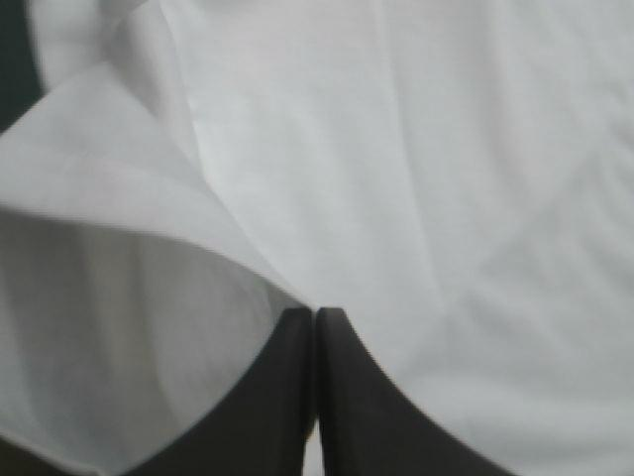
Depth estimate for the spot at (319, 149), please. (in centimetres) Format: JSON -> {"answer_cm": 22.1}
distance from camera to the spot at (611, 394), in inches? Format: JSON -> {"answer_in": 10.5}
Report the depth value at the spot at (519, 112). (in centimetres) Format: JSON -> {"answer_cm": 25.0}
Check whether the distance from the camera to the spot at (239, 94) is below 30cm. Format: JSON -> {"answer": true}
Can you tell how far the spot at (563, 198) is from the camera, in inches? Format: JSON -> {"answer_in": 10.1}
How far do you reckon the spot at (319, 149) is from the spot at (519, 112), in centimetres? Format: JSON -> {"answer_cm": 10.8}
